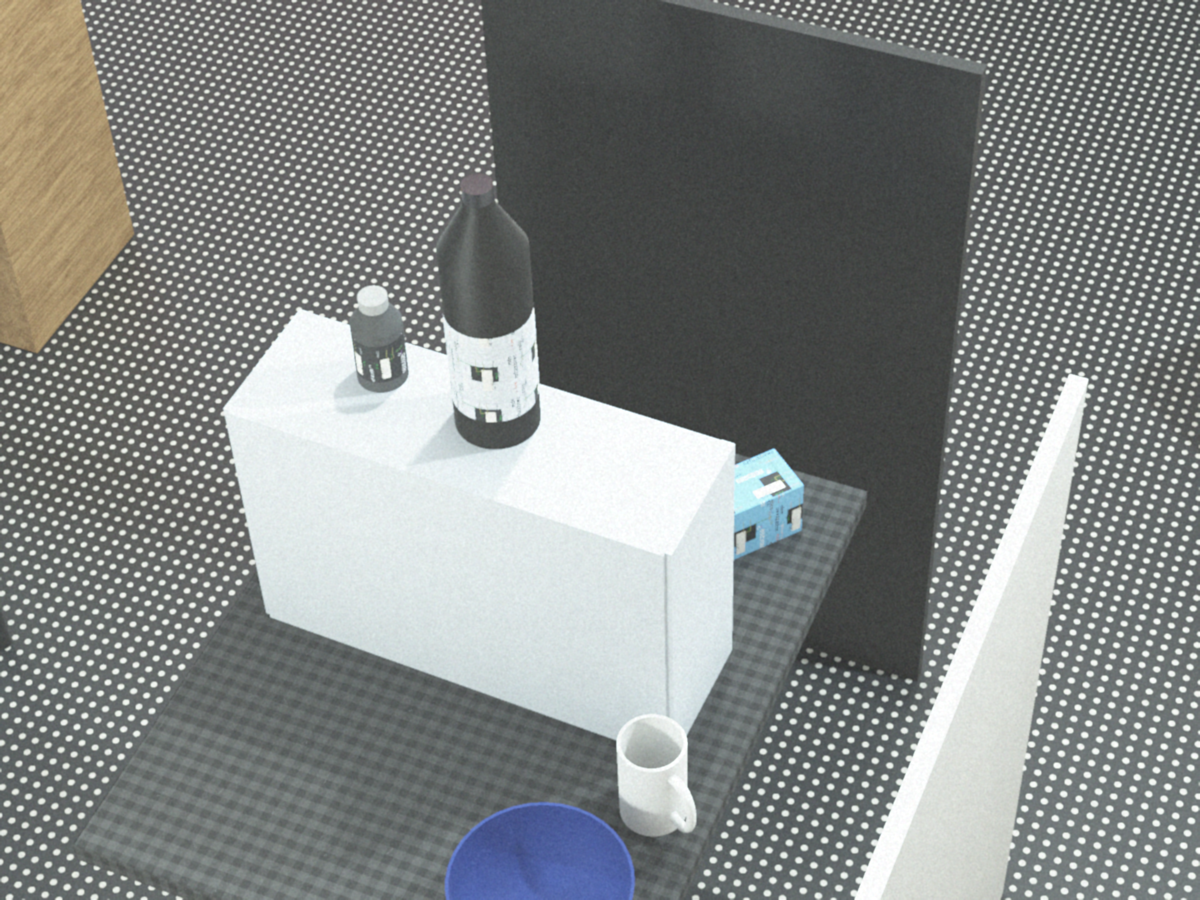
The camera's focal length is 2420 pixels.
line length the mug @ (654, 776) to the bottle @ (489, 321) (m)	0.49
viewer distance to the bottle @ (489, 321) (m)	2.29
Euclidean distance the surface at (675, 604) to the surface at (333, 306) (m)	1.86
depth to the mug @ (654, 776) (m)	2.41
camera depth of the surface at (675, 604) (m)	2.38
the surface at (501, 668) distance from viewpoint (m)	2.58
